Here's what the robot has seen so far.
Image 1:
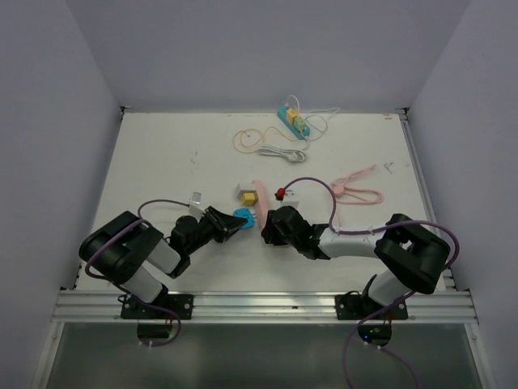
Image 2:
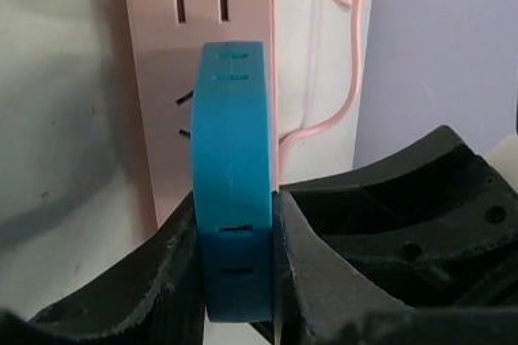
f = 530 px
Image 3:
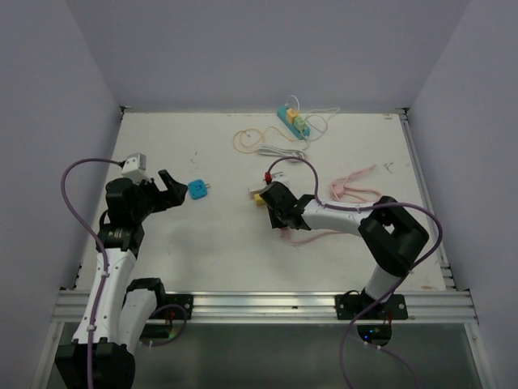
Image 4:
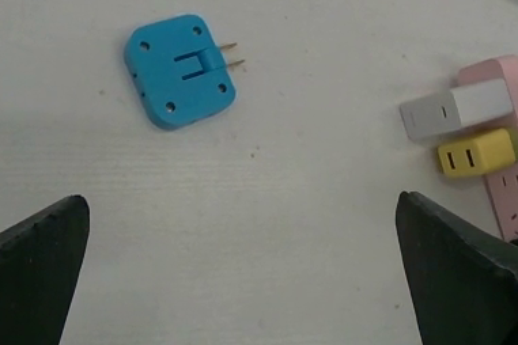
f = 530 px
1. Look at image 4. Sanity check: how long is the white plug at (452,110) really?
Roughly 7.7 centimetres
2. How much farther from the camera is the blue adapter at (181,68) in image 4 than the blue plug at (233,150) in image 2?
20.8 centimetres
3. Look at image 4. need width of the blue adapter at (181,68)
Roughly 5.8 centimetres
